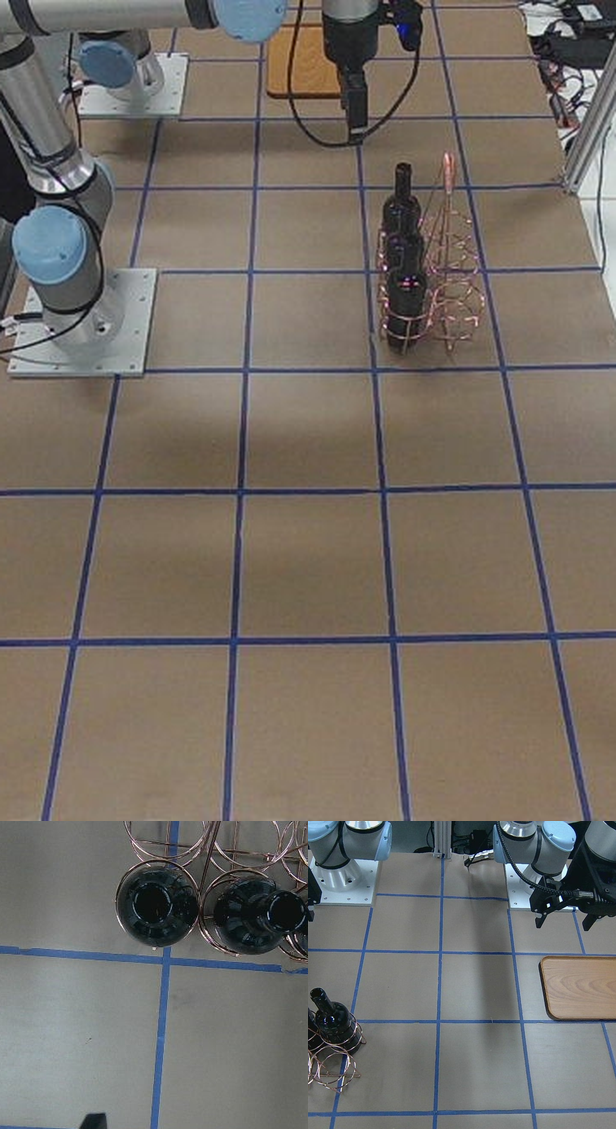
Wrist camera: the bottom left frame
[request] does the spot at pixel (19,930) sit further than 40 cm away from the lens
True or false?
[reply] true
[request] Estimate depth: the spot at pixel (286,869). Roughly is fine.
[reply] 47 cm
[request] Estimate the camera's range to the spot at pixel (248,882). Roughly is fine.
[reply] 33 cm
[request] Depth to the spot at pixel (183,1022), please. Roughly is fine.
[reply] 50 cm
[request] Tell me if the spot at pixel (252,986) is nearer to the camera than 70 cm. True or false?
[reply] true
